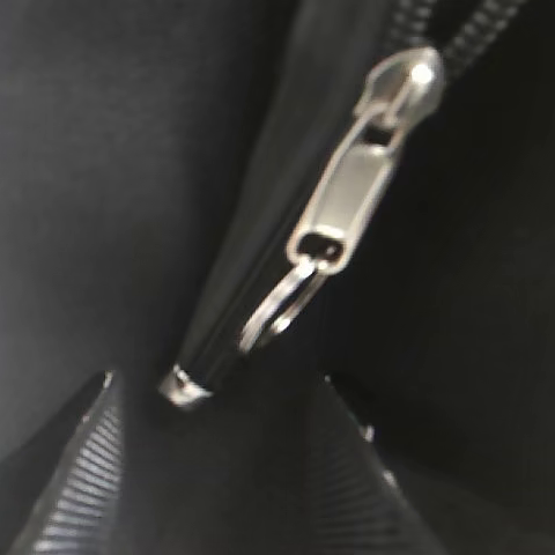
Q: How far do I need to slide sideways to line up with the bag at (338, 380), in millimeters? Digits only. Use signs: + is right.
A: 23
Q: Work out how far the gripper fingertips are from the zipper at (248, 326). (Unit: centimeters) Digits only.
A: 2.5
